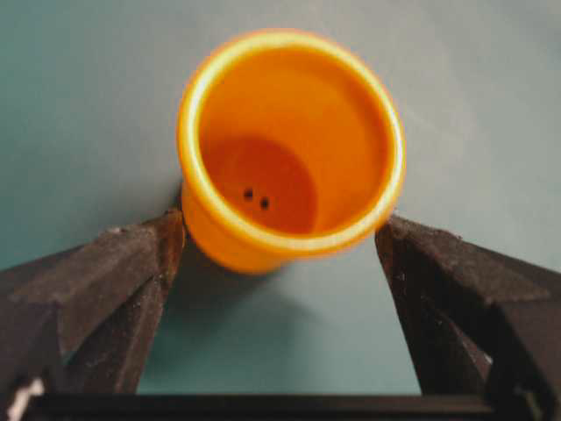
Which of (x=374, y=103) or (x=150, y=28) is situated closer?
(x=374, y=103)

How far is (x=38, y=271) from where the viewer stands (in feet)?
0.36

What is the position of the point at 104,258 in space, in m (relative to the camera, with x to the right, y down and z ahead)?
(-0.035, 0.011, 0.118)

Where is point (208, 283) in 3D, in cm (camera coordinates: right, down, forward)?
(-2.0, 2.5, 18.3)

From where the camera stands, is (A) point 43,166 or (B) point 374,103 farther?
(A) point 43,166

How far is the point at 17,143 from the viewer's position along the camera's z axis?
18.0 cm

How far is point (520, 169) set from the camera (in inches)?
8.90

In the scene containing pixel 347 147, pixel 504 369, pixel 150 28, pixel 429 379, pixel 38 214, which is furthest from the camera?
pixel 150 28

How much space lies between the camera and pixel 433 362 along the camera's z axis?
12.7 cm

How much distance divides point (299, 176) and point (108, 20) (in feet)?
0.30

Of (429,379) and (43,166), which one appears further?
(43,166)

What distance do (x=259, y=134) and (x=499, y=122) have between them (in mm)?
110

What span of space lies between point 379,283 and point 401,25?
0.11m

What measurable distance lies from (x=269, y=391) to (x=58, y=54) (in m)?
0.13

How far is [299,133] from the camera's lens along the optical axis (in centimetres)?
17.3

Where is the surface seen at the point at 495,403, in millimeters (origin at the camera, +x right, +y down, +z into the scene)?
(38, 33, 93)

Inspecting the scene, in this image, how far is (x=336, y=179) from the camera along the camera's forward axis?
16.5 cm

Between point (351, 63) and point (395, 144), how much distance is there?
23 millimetres

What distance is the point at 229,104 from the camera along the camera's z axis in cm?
15.8

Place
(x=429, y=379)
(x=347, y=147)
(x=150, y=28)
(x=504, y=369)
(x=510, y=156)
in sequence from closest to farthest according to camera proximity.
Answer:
(x=504, y=369), (x=429, y=379), (x=347, y=147), (x=150, y=28), (x=510, y=156)

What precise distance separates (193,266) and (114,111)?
6.0cm

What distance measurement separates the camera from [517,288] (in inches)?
3.93

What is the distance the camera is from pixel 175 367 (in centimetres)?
17.3
